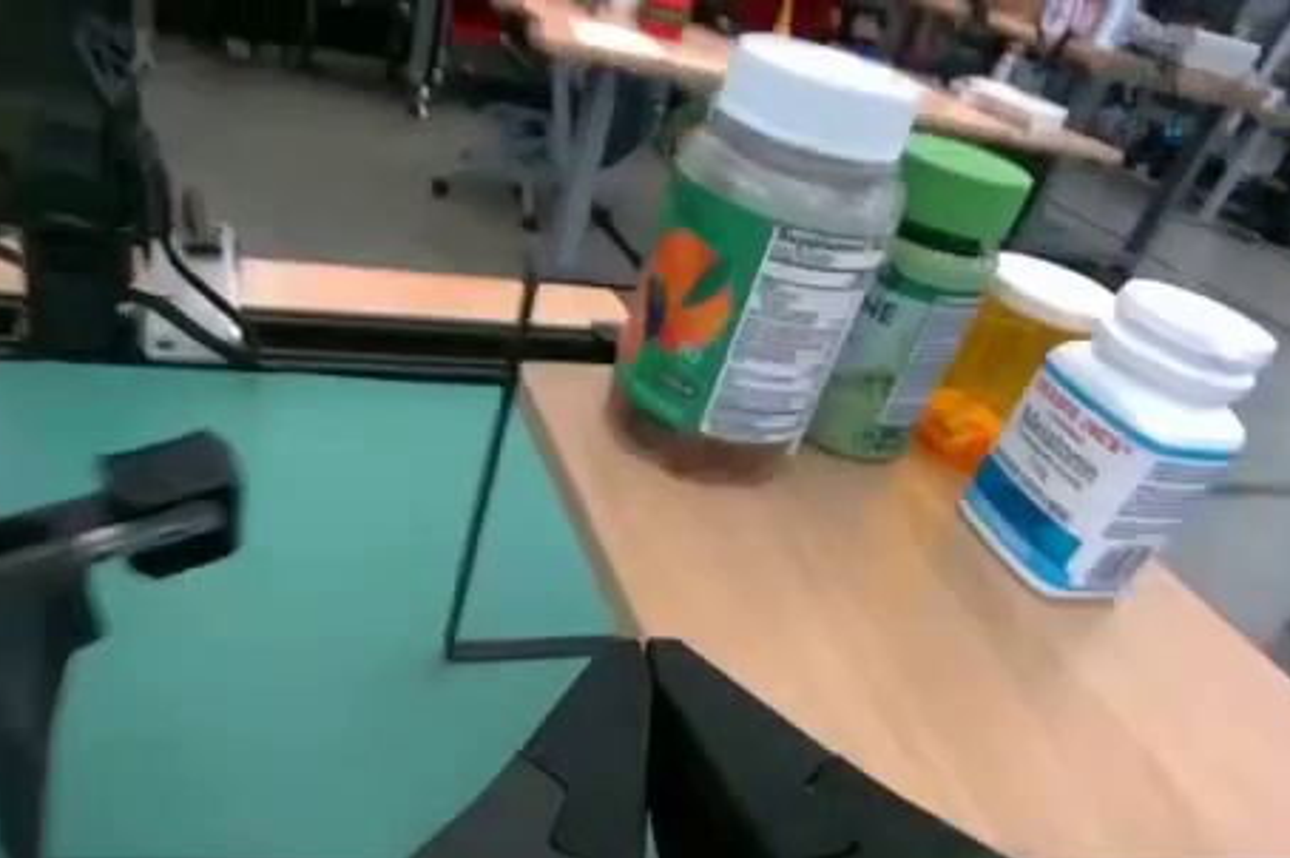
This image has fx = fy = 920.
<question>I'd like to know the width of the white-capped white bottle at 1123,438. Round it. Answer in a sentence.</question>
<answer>In reality, the white-capped white bottle at 1123,438 is 2in wide.</answer>
